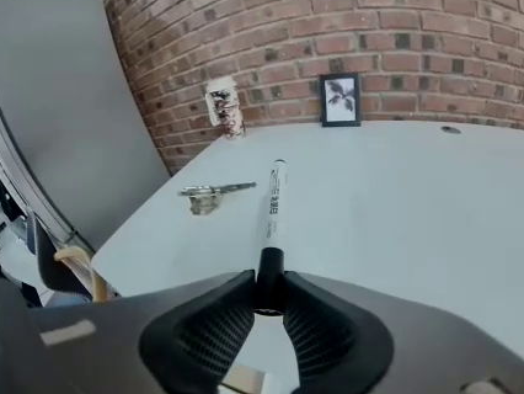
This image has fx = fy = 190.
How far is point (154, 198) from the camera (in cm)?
38.1
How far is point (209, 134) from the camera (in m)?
0.72
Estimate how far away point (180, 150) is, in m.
0.82
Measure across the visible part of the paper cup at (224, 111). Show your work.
Physical size: about 16.8 cm
Opposite edges: (217, 79), (230, 135)
Size in pixels = sqrt((230 - 217)^2 + (135 - 79)^2) = 57 px
